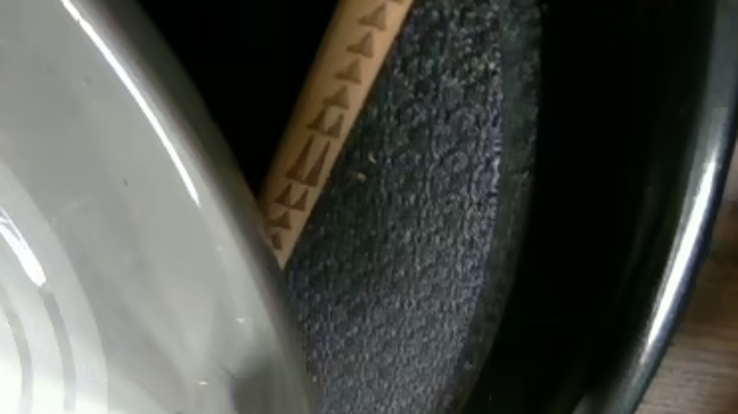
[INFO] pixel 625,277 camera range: 9.2 centimetres
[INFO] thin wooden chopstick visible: Y
